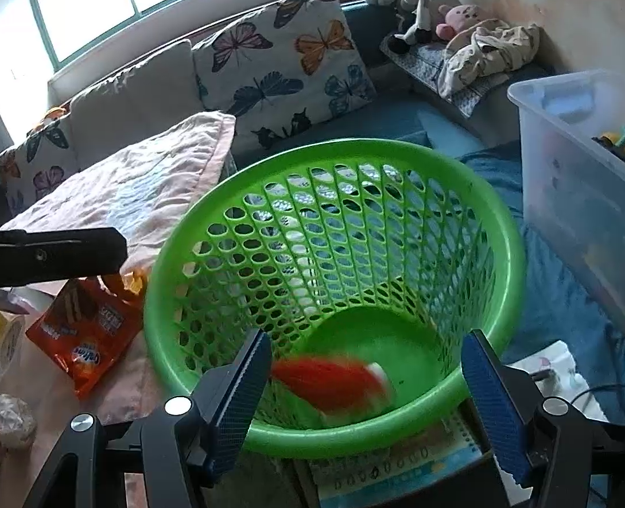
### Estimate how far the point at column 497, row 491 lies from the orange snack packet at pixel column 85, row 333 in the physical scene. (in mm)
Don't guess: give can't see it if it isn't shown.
Roughly 445 mm in a straight line.

